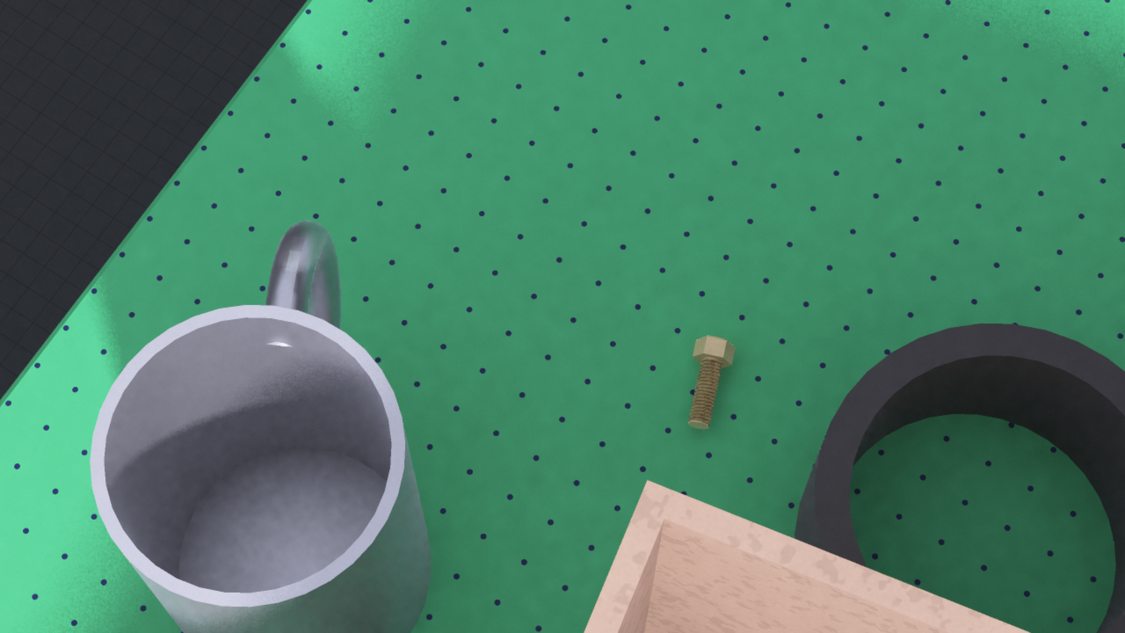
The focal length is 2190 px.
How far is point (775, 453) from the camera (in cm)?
58.6
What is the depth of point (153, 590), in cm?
49.0
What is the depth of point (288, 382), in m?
0.53
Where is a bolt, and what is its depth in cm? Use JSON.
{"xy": [708, 376], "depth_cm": 58.6}
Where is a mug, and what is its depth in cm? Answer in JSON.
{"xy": [265, 466], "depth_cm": 58.0}
